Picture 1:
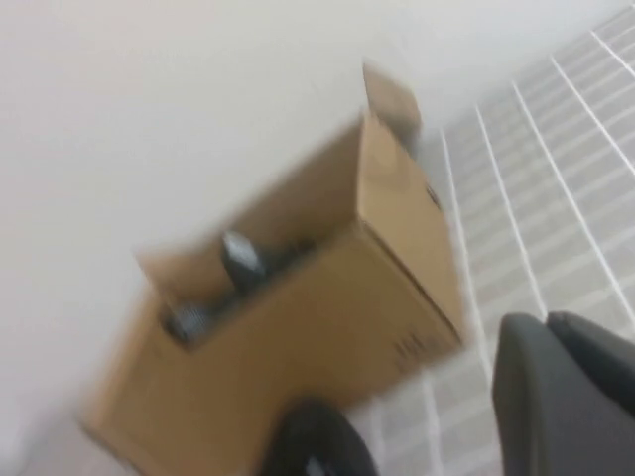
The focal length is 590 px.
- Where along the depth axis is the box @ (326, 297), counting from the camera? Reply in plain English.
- From the look of it, the box @ (326, 297) is 16.7 inches from the camera.
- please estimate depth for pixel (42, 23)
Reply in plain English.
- The estimated depth of pixel (42, 23) from the camera is 30.1 inches.
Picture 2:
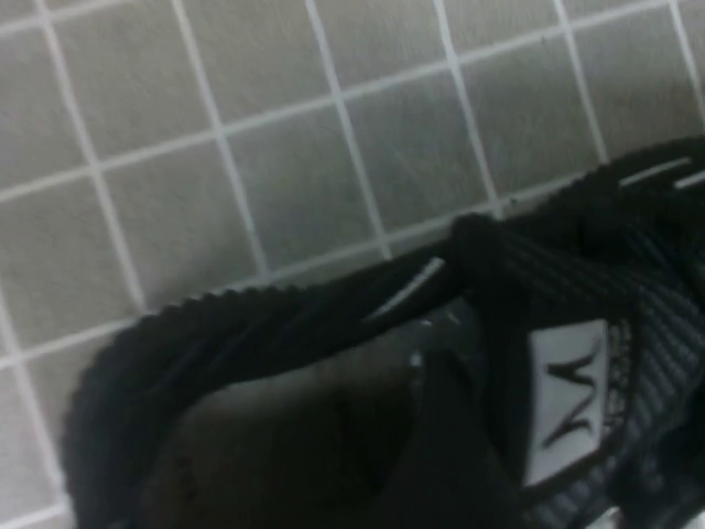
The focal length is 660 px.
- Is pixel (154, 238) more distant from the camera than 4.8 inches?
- Yes
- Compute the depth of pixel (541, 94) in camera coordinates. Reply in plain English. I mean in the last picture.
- The distance between the lens and pixel (541, 94) is 8.6 inches.
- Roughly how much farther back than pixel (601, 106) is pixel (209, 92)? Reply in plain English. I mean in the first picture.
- The difference in camera distance, pixel (209, 92) minus pixel (601, 106), is 9.7 inches.
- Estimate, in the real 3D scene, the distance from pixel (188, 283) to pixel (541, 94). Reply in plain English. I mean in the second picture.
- The 3D distance between pixel (188, 283) and pixel (541, 94) comes to 5.1 inches.
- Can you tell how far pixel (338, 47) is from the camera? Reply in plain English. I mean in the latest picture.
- The camera is separated from pixel (338, 47) by 8.3 inches.
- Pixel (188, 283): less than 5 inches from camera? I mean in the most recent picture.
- No
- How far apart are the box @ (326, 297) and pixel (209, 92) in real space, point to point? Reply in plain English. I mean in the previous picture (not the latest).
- As the crow flies, the box @ (326, 297) to pixel (209, 92) is 18.2 inches.
